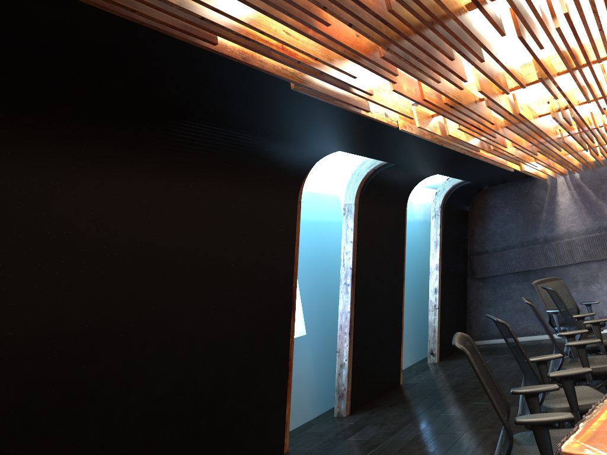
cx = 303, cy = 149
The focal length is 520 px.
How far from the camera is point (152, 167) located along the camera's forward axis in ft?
13.7

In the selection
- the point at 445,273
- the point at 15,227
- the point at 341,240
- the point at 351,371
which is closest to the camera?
the point at 15,227

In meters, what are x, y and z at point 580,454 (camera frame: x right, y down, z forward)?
(1.15, 1.27, 2.16)

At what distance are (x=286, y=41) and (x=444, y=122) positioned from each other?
298 cm

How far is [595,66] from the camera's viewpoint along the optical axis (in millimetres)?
5980

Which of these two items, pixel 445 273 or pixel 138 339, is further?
pixel 445 273

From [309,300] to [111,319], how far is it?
409 centimetres

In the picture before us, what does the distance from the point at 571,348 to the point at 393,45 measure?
399 cm

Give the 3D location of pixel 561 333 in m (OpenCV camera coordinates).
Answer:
(2.60, 1.86, 5.26)

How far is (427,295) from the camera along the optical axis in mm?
11074

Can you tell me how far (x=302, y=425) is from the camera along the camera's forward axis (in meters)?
6.65

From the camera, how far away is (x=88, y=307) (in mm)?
3732

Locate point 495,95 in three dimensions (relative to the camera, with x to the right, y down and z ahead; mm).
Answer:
(1654, -470, 4483)

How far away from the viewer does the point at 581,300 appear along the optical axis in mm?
9674

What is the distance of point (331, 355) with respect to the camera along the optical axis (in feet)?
25.1

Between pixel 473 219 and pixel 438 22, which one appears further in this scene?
pixel 473 219

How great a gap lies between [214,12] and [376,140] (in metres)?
3.33

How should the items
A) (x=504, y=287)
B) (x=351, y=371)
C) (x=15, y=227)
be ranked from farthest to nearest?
(x=504, y=287) > (x=351, y=371) > (x=15, y=227)

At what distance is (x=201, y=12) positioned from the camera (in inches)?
92.7

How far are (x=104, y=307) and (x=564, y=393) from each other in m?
3.54

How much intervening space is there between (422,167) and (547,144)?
1650 millimetres

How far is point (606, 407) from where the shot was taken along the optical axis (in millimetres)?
2689

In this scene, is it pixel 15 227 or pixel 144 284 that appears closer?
pixel 15 227
